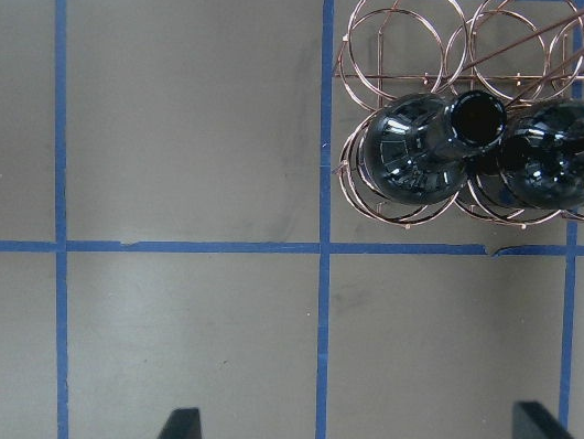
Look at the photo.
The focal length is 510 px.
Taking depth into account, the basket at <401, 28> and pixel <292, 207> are 7.7 inches apart.
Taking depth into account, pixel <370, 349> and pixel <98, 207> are 11.4 inches apart.
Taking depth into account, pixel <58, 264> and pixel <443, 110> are 15.6 inches apart.
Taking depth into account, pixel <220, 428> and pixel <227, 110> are 11.9 inches apart.
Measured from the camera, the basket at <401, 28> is 18.5 inches away.
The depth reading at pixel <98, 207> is 19.0 inches.
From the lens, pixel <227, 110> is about 18.8 inches away.
